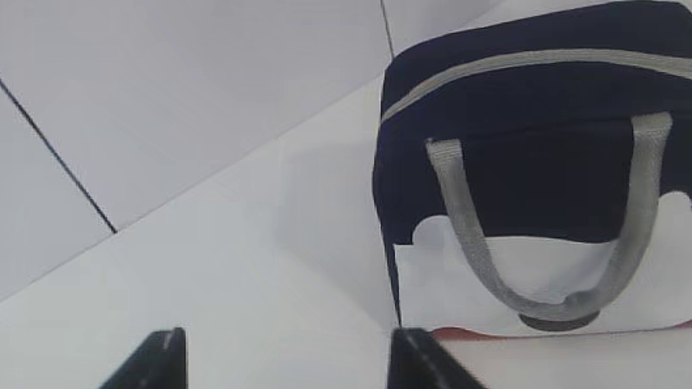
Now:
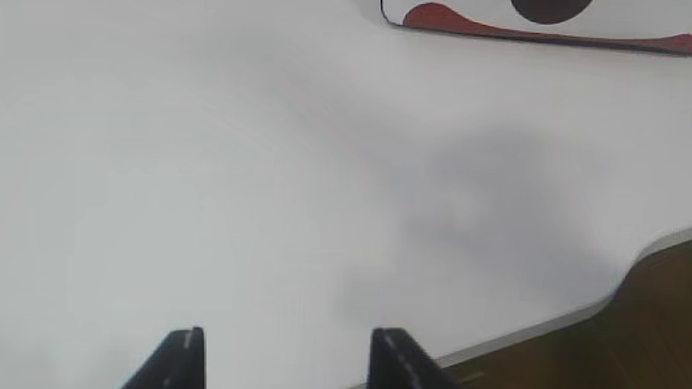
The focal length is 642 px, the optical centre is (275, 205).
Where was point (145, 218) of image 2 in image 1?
out of view
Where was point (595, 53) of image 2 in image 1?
[614, 337]
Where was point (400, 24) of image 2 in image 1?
hidden
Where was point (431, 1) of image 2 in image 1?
[447, 326]
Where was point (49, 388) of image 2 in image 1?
out of view
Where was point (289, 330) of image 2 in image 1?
out of view
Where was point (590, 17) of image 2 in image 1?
[602, 322]
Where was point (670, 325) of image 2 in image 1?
out of view
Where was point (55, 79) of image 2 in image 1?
out of view
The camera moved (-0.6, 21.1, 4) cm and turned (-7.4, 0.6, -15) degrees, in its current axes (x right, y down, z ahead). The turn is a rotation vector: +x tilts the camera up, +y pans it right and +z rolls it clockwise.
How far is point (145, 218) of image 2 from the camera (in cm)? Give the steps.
Match in image 1: out of view, so can't triangulate
Estimated depth ≈ 43.2 cm
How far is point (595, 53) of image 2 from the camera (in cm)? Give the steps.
Match in image 1: (614, 337)
Lens distortion: small
Corrected for the turn = (614, 337) rotated by (7.4, -0.6, 15) degrees = (563, 332)
Shift in y = 332 - 53 = 279 px
Pixels from centre = 332 - 205 = 127 px
Depth = (focal length × move down - pixels from centre × move ahead) / shift = (642 × 21.1 - 127 × 4) / 279 = (13546.2 - 508) / 279 = 13038.2 / 279 = 46.7 cm
